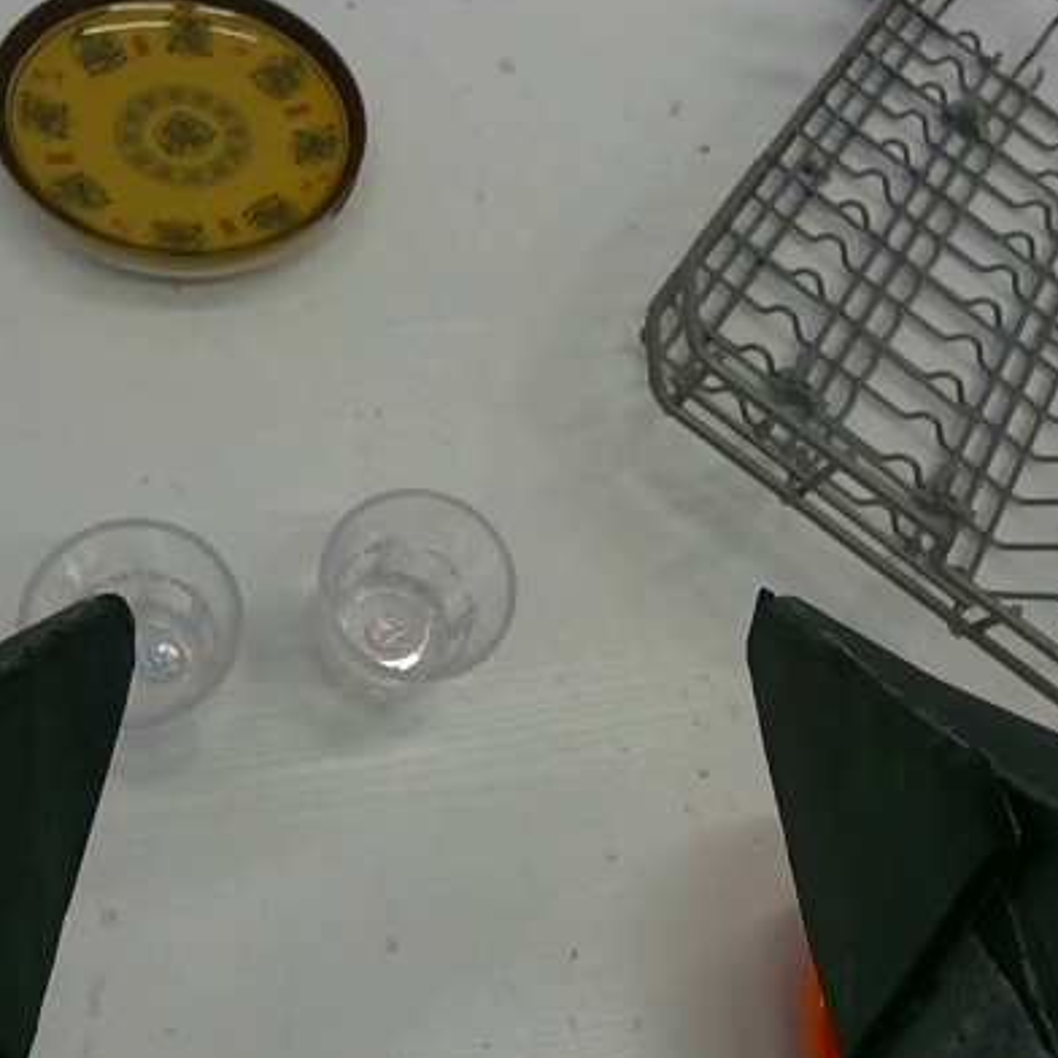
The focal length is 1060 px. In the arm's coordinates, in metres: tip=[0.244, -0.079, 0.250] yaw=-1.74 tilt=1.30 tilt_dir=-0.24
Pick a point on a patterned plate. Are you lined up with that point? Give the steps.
Patterned plate: pixel (174, 125)
Spot straight below the gripper: (291, 868)
Offset right in the image: about -0.074 m
Offset up in the image: about 0.292 m
Image right, in the arm's axes = (cos(yaw), sin(yaw)) = (cos(-1.74), sin(-1.74)) = (-0.168, -0.986)
Image up, in the arm's axes = (-sin(yaw), cos(yaw)) = (0.986, -0.168)
Move = offset right * image right + offset up * image up = -0.074 * (-0.168, -0.986) + 0.292 * (0.986, -0.168) = (0.300, 0.024) m
New position = tip + move = (0.244, -0.079) + (0.300, 0.024) = (0.544, -0.055) m
Distance to move = sqrt(0.300^2 + 0.024^2) = 0.301 m
Lined up (within 0.02 m)? 0.301 >= 0.02, so no
